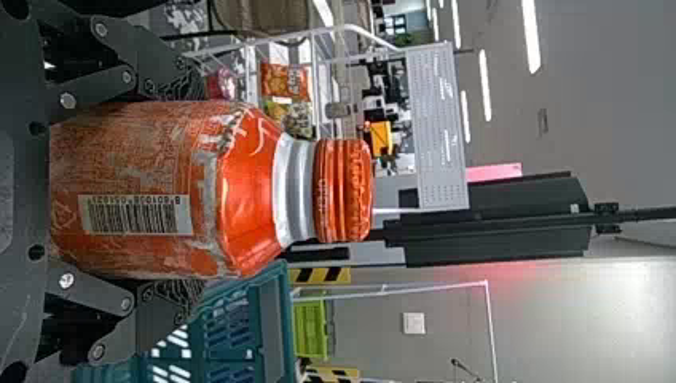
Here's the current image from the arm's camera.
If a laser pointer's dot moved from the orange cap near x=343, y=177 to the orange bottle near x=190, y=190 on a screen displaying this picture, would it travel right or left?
left
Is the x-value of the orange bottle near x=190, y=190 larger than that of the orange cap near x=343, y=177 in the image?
no
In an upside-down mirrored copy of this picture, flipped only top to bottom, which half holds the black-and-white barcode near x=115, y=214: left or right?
left
